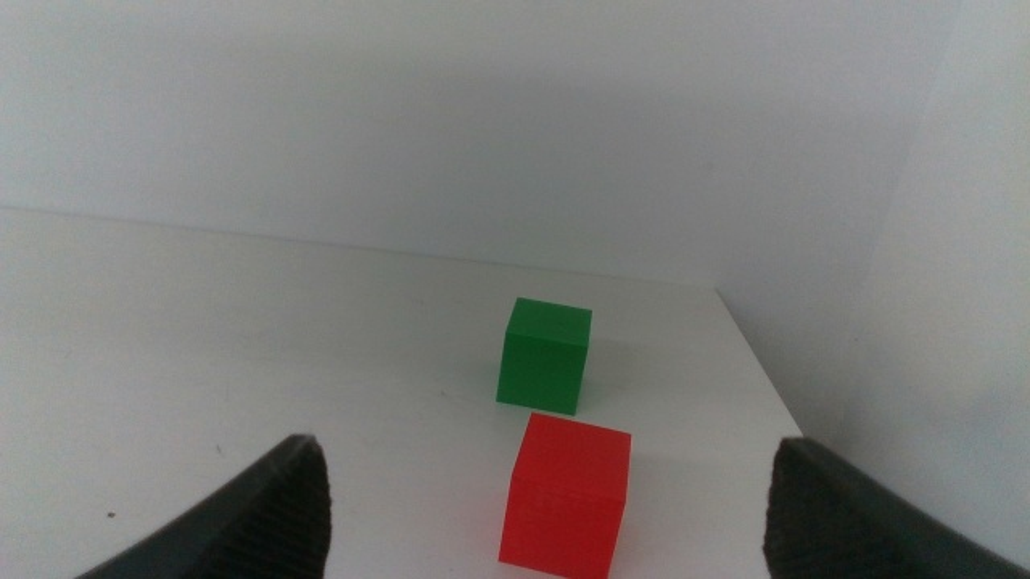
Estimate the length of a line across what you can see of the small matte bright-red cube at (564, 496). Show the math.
Physical size ≈ 4.9 cm
Edge pixels: (511, 485), (624, 510)
Apparent size = √((624 - 511)² + (510 - 485)²) = 116 px
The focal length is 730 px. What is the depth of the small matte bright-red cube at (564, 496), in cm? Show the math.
Depth = focal length · physical size / apparent size = 730 · 4.9 / 116 = 30.8 cm
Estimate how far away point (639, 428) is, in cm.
45.0
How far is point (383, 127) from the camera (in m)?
0.61
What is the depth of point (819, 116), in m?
0.61
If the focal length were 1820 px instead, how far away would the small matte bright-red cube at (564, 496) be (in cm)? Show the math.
Depth = focal length · physical size / apparent size = 1820 · 4.9 / 116 = 76.9 cm
